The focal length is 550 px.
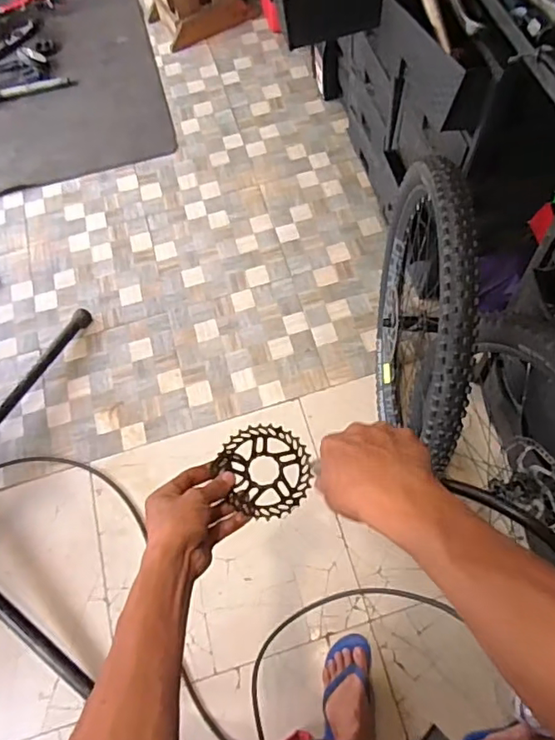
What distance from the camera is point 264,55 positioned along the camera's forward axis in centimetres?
213.2

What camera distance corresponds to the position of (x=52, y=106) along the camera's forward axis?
2.067 m

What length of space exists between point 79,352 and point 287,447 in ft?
3.905

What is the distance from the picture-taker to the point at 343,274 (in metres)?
1.684

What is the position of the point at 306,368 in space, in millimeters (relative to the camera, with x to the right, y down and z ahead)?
(87, -4, 1571)

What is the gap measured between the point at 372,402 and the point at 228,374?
16.50 inches

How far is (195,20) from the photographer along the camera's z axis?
6.858 feet

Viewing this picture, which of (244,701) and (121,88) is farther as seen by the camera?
(121,88)

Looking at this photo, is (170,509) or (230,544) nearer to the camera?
(170,509)

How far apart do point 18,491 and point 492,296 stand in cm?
135.3

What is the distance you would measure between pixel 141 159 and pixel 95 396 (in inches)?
35.19

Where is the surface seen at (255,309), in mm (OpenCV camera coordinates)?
(-65, -184, 1665)

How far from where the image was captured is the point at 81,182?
1922 millimetres

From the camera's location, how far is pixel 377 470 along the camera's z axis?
1.362 ft

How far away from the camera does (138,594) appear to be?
477 mm

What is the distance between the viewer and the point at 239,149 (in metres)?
1.935

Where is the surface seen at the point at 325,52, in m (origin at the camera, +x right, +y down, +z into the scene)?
(0.166, -1.070, 1.830)

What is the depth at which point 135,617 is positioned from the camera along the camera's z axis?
1.511 ft

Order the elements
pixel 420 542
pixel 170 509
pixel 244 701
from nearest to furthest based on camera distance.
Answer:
1. pixel 420 542
2. pixel 170 509
3. pixel 244 701

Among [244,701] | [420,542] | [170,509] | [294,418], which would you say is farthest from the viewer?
[294,418]

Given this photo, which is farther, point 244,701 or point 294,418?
point 294,418

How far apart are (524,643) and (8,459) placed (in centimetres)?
151.4

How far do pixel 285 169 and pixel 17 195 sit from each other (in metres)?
0.923
